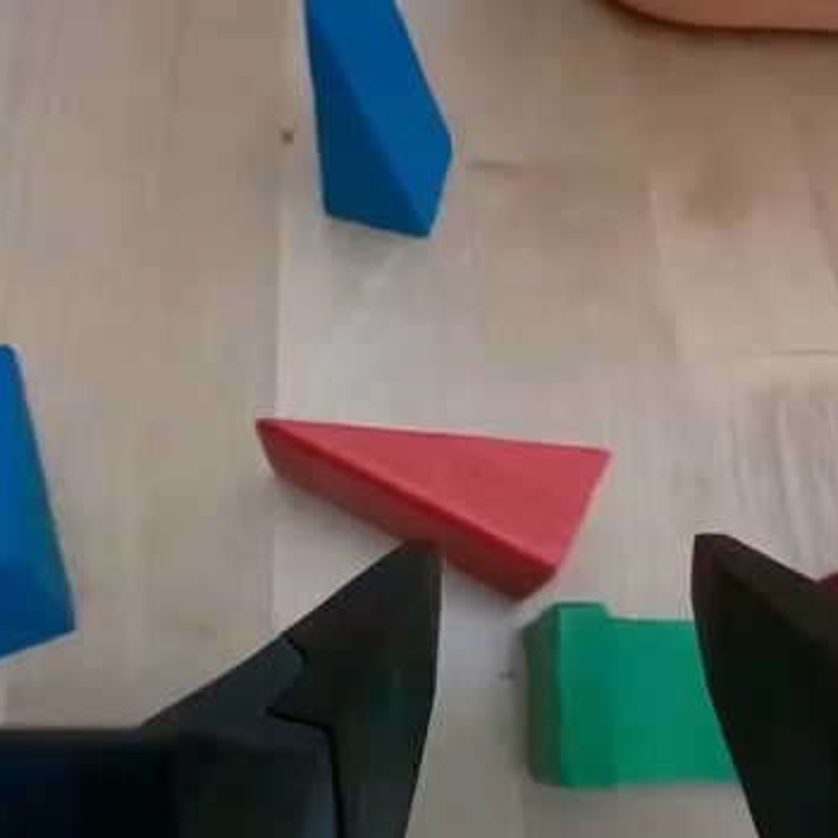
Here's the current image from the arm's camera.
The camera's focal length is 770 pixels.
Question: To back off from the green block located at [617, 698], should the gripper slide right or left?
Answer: Left

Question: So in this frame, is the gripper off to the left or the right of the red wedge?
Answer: Right

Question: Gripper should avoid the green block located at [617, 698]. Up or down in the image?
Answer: Up

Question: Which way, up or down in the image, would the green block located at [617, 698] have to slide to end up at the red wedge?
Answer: Up

